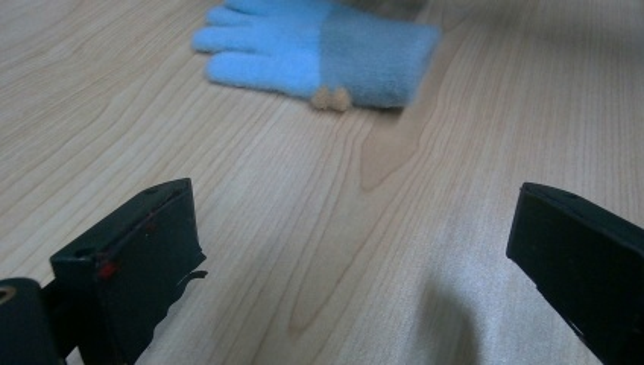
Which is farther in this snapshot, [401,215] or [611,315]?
[401,215]

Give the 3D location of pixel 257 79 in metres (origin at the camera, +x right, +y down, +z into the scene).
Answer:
(-0.032, -0.051, 0.162)

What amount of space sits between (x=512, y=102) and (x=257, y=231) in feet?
0.453

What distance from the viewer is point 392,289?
0.358 ft

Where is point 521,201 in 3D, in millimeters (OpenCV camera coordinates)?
(51, 5, 84)

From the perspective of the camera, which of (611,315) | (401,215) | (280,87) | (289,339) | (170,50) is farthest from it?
(170,50)

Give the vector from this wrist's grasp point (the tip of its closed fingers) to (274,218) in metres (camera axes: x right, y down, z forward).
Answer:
(-0.028, 0.006, 0.011)

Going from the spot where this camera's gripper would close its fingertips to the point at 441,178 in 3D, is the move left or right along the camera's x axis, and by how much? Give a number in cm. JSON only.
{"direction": "right", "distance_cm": 3.9}

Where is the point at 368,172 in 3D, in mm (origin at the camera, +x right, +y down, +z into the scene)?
(19, -4, 137)

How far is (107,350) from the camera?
0.198 ft

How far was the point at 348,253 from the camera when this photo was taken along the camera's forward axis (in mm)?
117

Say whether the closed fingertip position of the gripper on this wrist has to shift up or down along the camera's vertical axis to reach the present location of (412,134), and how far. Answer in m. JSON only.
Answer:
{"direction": "up", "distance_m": 0.029}

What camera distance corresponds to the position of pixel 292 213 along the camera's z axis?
125 millimetres

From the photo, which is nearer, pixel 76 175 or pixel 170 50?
pixel 76 175

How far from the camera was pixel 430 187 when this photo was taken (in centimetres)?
13.3

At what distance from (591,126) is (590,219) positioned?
0.119 metres

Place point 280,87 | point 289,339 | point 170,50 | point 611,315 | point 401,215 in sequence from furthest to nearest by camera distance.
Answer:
1. point 170,50
2. point 280,87
3. point 401,215
4. point 289,339
5. point 611,315

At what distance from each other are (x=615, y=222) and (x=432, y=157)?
8.0 centimetres

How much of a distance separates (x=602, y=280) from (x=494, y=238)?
0.189 feet

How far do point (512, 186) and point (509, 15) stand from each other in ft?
0.458

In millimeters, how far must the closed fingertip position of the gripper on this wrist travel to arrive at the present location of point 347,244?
15

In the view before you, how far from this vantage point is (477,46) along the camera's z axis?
19.0 cm

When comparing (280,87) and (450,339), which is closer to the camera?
(450,339)

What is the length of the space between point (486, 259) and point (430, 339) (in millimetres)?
36

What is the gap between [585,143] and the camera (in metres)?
0.148

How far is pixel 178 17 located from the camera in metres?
0.204

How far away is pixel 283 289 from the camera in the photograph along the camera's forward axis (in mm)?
109
